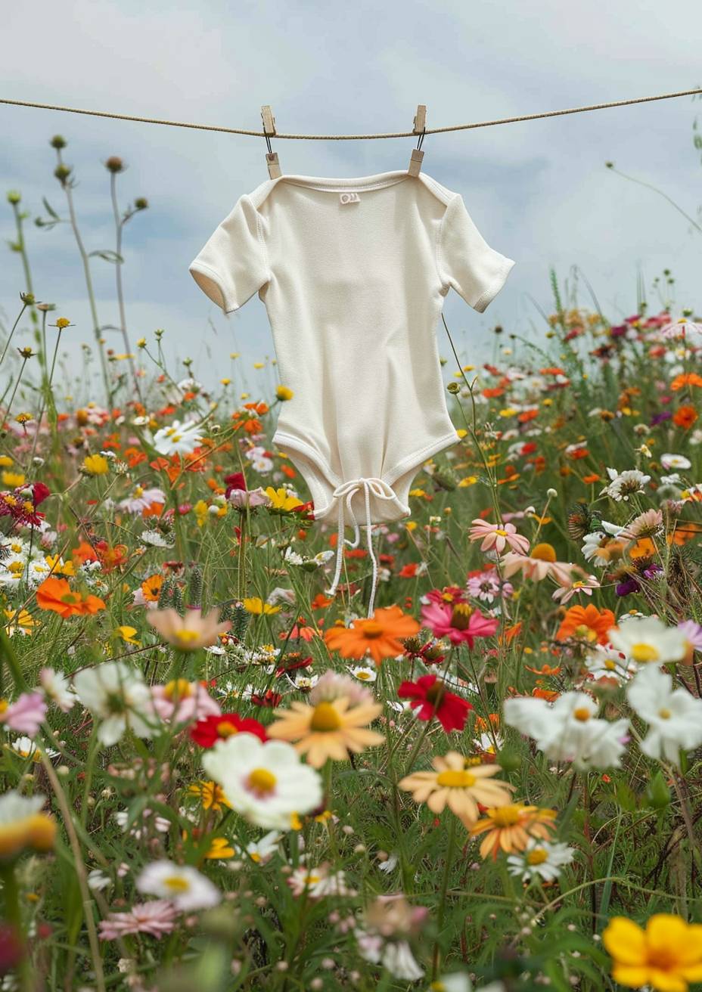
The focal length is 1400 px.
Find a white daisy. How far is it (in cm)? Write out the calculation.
Position in the image: (569, 729)
Endpoints: (502, 705), (623, 749)
Span in pixels = √((623 - 502)² + (749 - 705)²) = 129 px
Physical span ≈ 8.1 cm
Distance from the camera = focal length × physical span / span in pixels = 1400 × 8.1 / 129 = 87.9 cm
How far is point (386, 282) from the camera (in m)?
1.610
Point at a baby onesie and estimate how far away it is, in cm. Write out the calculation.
Position in the image: (353, 325)
Endpoints: (342, 180), (371, 611)
Span in pixels = √((371 - 342)² + (611 - 180)²) = 432 px
Physical span ≈ 49.4 cm
Distance from the camera = focal length × physical span / span in pixels = 1400 × 49.4 / 432 = 160.1 cm
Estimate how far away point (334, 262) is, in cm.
160.2
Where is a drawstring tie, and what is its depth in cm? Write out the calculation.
Position in the image: (343, 540)
Endpoints: (362, 478), (368, 616)
Span in pixels = √((368 - 362)² + (616 - 478)²) = 138 px
Physical span ≈ 15.7 cm
Distance from the camera = focal length × physical span / span in pixels = 1400 × 15.7 / 138 = 159.3 cm
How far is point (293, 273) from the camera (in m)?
1.597
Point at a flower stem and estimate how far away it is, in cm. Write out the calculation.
Position in the image: (444, 898)
Endpoints: (432, 979), (451, 814)
Span in pixels = √((451 - 432)² + (979 - 814)²) = 166 px
Physical span ≈ 10.9 cm
Distance from the camera = focal length × physical span / span in pixels = 1400 × 10.9 / 166 = 91.9 cm
